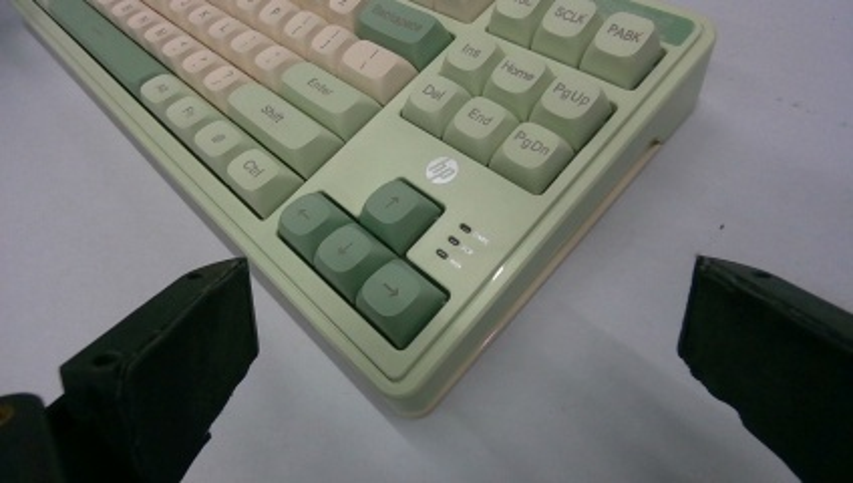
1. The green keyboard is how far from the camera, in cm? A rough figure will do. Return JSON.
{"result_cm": 14}
